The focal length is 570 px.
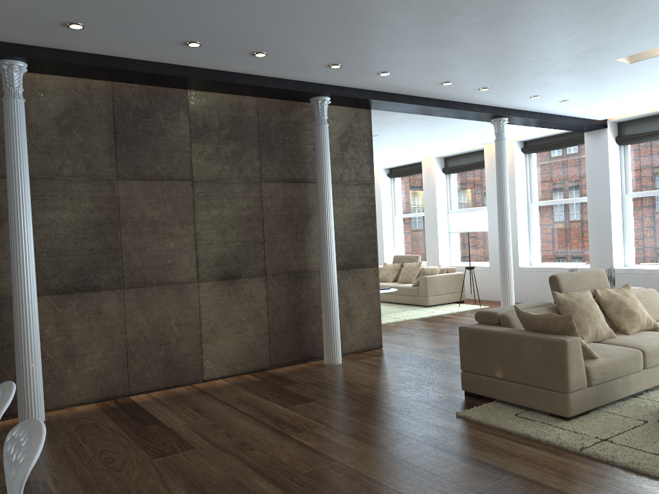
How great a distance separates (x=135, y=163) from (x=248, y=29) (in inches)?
69.4

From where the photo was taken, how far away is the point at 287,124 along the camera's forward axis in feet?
20.5

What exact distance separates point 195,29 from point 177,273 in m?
2.31

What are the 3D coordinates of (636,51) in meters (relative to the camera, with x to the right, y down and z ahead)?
(2.92, -1.86, 5.42)

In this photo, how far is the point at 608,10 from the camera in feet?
14.3

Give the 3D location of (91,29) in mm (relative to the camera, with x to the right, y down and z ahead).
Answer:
(-1759, -1607, 4222)

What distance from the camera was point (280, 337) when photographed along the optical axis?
6.16 m

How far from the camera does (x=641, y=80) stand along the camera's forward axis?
6.53 meters

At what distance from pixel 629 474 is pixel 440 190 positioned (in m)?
9.49

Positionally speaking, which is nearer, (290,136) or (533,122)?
(290,136)

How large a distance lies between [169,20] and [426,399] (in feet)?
11.6

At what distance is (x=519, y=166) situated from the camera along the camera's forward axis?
415 inches

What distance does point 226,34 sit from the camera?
14.6 ft

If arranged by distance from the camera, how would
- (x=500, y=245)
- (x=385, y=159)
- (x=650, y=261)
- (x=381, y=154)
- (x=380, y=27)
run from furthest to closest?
(x=385, y=159)
(x=381, y=154)
(x=650, y=261)
(x=500, y=245)
(x=380, y=27)

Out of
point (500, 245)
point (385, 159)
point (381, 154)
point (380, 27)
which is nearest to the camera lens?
point (380, 27)

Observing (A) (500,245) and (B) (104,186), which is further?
(A) (500,245)

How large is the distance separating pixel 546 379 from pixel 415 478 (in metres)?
1.41

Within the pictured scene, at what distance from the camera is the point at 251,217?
5.99m

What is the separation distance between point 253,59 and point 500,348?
3.24 m

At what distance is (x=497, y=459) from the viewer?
340 cm

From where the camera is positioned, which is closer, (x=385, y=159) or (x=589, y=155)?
(x=589, y=155)

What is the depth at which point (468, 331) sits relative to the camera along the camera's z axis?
4.66 m

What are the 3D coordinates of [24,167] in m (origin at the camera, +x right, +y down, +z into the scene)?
(-2.44, -0.64, 4.56)
